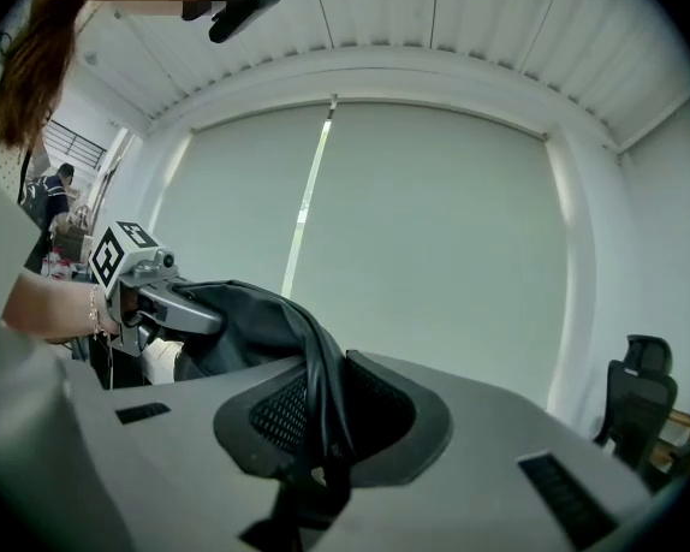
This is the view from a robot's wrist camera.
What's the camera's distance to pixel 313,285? 93.9 cm
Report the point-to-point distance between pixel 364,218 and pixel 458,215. 52.4 cm
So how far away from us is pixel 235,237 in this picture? 102.9 cm
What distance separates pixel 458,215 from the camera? 88.1 cm
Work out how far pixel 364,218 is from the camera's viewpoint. 93.8 cm
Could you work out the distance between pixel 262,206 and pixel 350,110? 95.2 cm
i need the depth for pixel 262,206 102.2 cm
